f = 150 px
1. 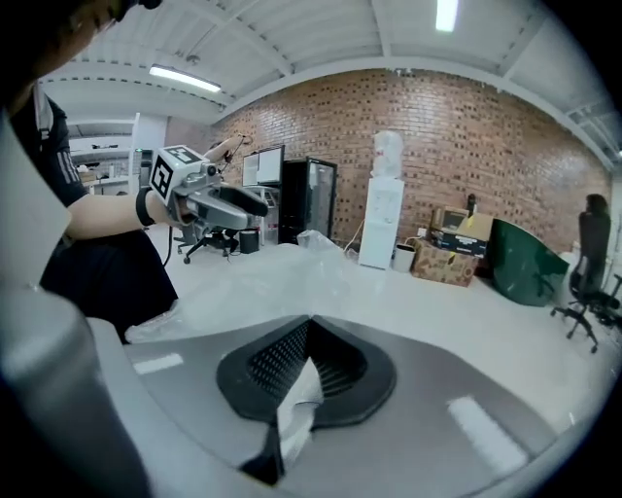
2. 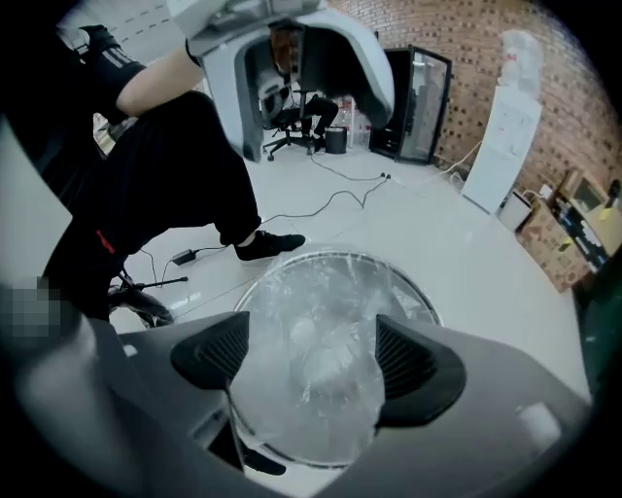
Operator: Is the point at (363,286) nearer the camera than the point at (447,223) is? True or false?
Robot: true
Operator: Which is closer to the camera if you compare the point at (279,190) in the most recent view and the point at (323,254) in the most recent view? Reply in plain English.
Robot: Looks like the point at (323,254) in the most recent view.
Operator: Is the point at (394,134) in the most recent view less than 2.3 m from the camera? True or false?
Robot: true
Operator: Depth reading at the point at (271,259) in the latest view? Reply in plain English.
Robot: Maybe 0.57 m.
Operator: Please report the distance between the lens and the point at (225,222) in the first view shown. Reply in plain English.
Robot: That's 0.18 m.
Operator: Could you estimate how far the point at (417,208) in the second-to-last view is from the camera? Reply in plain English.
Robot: Somewhere near 1.39 m.
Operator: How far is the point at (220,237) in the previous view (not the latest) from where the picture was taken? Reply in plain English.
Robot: Estimated at 1.59 m.
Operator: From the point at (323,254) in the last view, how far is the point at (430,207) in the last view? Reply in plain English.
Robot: Just about 0.87 m.
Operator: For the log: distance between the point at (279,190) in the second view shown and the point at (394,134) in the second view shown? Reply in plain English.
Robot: My estimate is 1.21 m.
